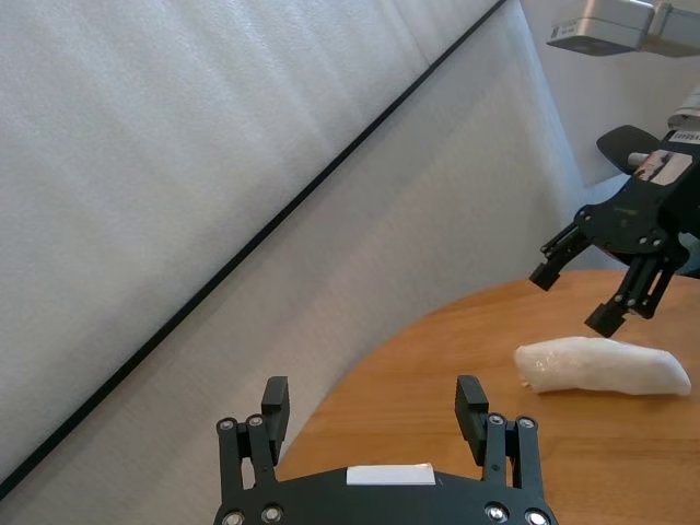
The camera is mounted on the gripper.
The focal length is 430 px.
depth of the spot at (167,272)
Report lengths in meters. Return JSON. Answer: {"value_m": 0.489}
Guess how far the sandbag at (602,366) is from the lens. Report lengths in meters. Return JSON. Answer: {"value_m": 0.367}
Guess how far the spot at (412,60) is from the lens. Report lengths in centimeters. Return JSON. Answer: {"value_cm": 77.2}
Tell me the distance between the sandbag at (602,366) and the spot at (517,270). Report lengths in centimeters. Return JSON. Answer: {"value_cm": 64.2}
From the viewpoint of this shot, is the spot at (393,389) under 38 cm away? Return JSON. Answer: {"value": false}
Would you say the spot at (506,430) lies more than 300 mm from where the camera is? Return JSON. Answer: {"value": false}
